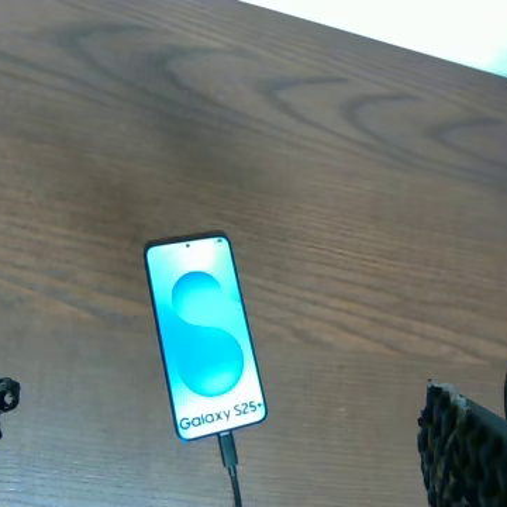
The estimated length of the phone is 160 millimetres.
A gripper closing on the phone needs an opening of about 74 millimetres.
